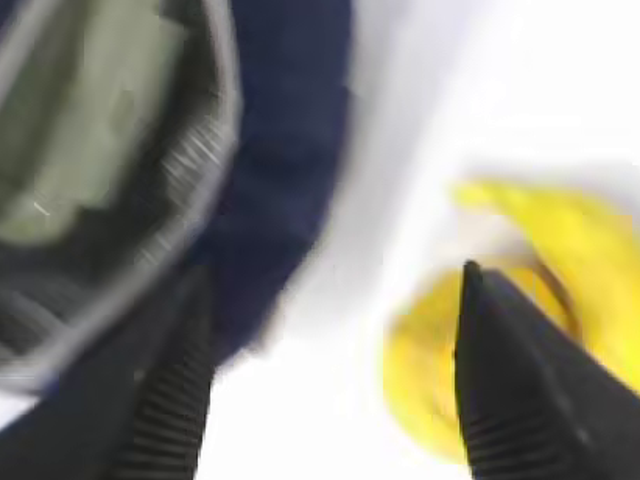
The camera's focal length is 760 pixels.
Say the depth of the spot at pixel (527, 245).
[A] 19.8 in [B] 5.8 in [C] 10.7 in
C
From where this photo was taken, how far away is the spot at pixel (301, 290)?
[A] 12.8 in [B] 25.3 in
A
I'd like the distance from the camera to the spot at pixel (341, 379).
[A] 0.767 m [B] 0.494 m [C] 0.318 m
C
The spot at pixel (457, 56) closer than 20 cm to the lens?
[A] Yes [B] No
B
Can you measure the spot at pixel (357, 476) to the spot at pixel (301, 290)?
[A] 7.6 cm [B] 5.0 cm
A
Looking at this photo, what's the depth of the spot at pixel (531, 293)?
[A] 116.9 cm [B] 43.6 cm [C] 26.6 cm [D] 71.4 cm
C
